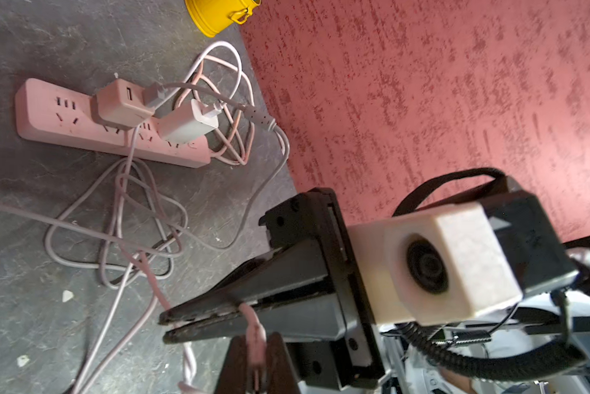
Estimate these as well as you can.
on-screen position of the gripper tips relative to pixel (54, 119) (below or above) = below
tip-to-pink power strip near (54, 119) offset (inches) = 6.8 to the left; 1.0 up; 7.1 forward
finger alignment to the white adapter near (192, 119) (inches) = 2.8 to the left; 0.2 up
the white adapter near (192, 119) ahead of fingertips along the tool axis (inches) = 10.2
